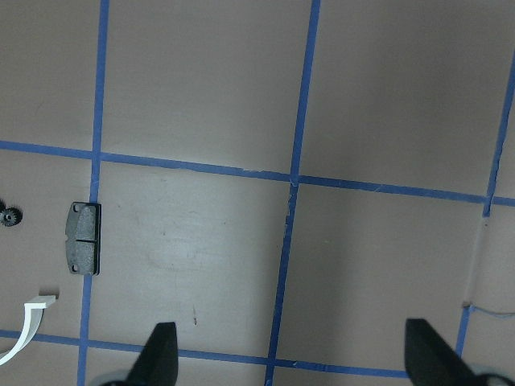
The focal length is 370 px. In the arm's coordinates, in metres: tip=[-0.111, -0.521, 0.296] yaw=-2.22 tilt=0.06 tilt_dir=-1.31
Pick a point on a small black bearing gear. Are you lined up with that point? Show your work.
Small black bearing gear: pixel (11, 216)
Spot straight below the gripper: (263, 224)
Error right in the image ≈ -0.301 m
Error up in the image ≈ 0.016 m
Image right, in the arm's axes = (cos(yaw), sin(yaw)) = (cos(-2.22), sin(-2.22)) = (-0.605, -0.797)
Image up, in the arm's axes = (-sin(yaw), cos(yaw)) = (0.797, -0.605)
Move = error right × image right + error up × image up = -0.301 × (-0.605, -0.797) + 0.016 × (0.797, -0.605) = (0.195, 0.230) m
New position = tip + move = (-0.111, -0.521) + (0.195, 0.230) = (0.084, -0.291) m
Distance to move = √(0.195² + 0.230²) = 0.302 m
Lined up (within 0.02 m)? 0.302 ≥ 0.02, so no
